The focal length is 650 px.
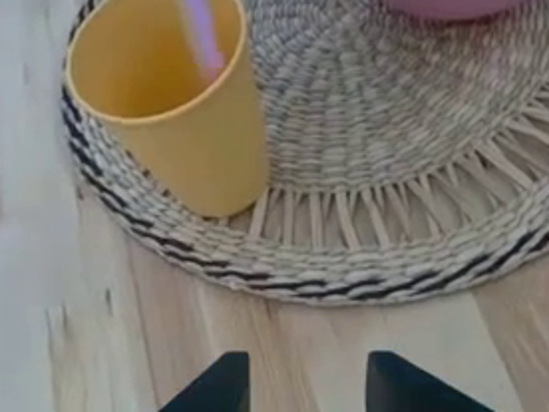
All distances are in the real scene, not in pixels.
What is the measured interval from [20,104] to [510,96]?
0.315 metres

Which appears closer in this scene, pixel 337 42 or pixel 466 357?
pixel 466 357

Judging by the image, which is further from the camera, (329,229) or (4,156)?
(4,156)

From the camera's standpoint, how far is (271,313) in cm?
32.9

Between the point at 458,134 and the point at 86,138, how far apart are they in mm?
224

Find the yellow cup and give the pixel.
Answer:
(170, 92)

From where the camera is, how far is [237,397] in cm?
8.5

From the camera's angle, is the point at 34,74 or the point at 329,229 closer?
the point at 329,229

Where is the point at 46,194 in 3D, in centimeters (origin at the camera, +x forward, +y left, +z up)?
(40.1, 14.3, 0.7)

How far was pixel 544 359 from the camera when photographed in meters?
0.290

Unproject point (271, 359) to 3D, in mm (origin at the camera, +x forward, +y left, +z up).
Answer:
(315, 2, -76)

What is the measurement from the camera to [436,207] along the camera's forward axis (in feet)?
1.111

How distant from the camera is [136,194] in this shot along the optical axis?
38.0cm

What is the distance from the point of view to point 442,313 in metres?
0.311

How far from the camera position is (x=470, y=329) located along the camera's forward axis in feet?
0.998

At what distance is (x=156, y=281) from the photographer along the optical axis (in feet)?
1.155

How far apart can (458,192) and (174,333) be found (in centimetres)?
16.6

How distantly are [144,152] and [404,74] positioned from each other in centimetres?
17.3
